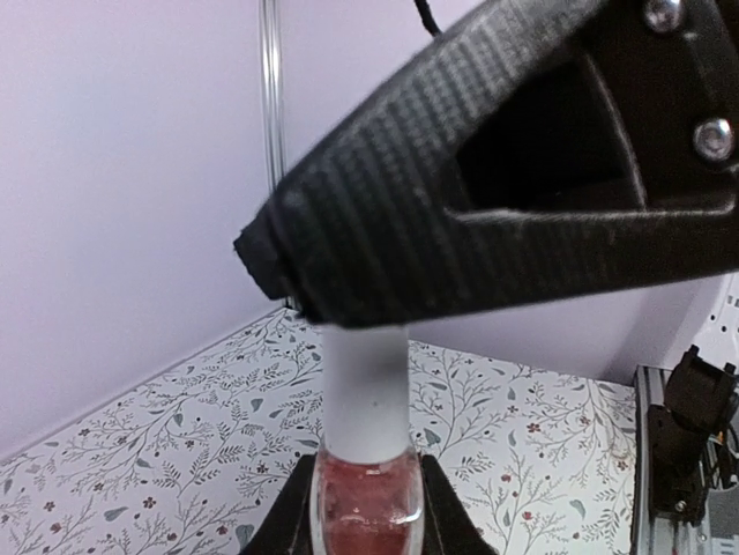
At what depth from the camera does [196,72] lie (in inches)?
23.66

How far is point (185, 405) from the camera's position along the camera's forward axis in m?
0.522

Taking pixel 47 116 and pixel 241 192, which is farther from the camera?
pixel 241 192

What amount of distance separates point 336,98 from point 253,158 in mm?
209

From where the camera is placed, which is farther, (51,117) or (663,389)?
(663,389)

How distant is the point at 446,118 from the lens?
0.036m

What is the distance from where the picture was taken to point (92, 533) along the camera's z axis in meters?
0.290

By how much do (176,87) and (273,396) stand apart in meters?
0.536

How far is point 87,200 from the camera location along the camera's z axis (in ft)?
1.577

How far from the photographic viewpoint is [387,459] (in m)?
0.065

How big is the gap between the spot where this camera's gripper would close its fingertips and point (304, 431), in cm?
42.1

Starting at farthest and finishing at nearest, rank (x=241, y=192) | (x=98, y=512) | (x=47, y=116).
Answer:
(x=241, y=192) → (x=47, y=116) → (x=98, y=512)

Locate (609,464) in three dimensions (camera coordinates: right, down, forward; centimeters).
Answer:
(28.9, 22.8, 36.8)

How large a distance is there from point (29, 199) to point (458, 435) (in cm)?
66.1

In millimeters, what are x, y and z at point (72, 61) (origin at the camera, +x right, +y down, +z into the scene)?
(-430, -308, 408)

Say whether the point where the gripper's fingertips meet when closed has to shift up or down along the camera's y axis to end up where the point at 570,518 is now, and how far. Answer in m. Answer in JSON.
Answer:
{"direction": "down", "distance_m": 0.200}

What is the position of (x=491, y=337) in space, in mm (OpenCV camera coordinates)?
(222, 115, 667)

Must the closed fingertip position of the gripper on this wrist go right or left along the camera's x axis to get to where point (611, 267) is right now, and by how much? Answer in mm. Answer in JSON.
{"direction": "right", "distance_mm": 28}

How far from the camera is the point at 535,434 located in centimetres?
44.1

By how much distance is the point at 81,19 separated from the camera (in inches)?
15.63

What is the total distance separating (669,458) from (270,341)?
2.160 feet

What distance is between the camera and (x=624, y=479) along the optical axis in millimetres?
341

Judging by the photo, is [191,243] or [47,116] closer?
[47,116]

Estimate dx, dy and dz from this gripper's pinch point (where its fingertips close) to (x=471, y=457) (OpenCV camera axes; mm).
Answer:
(125, 166, 324)

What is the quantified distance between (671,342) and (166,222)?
2.842ft

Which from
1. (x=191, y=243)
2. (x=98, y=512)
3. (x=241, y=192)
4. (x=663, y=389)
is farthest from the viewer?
(x=241, y=192)

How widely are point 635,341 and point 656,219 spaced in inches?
25.48
